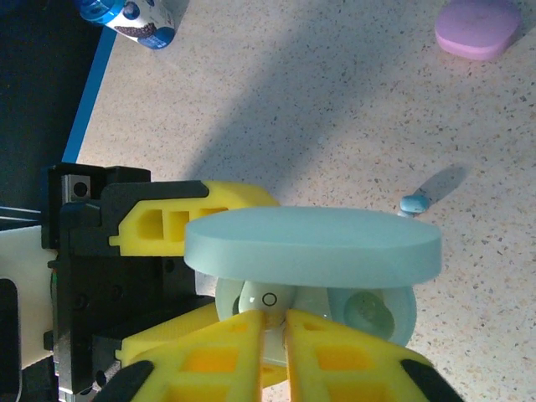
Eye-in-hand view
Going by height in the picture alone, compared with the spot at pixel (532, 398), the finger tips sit higher.
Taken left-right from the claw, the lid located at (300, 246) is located 0.4 cm right.
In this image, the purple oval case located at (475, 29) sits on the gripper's right.
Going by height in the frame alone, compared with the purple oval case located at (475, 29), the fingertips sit lower.
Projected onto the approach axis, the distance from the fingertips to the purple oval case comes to 21.7 cm.
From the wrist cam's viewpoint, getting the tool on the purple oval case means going up.
